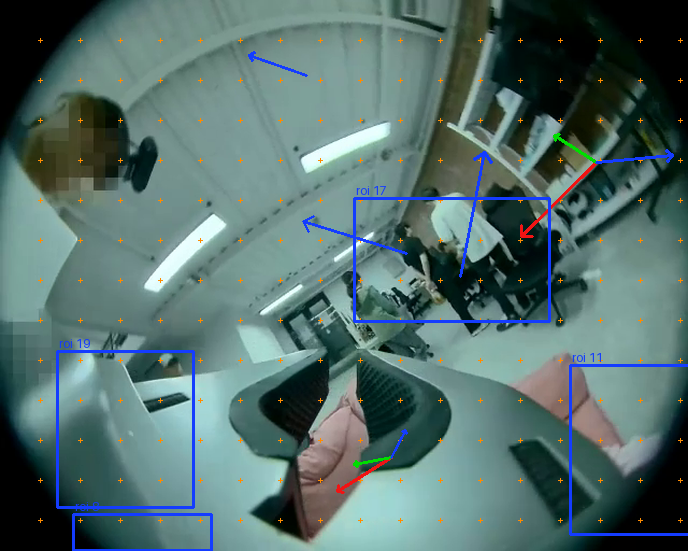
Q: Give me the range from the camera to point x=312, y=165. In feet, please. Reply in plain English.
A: Seen from the camera, point x=312, y=165 lies at a depth of 4.8 feet.
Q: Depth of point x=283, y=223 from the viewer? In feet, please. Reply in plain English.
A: Point x=283, y=223 has a depth from the camera of 7.0 feet.
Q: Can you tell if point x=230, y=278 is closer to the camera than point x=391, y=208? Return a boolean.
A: True
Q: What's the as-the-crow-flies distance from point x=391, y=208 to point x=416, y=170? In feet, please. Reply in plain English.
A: As the crow flies, point x=391, y=208 to point x=416, y=170 is 4.8 feet.
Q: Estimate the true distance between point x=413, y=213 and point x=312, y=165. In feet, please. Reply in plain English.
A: The segment joining point x=413, y=213 and point x=312, y=165 has a length of 10.6 feet.
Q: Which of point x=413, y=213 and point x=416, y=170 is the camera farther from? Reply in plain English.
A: Measured from the camera, the farther of point x=413, y=213 and point x=416, y=170 is point x=413, y=213.
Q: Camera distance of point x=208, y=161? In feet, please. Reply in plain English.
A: The distance from the camera to point x=208, y=161 comes out to 3.5 feet.
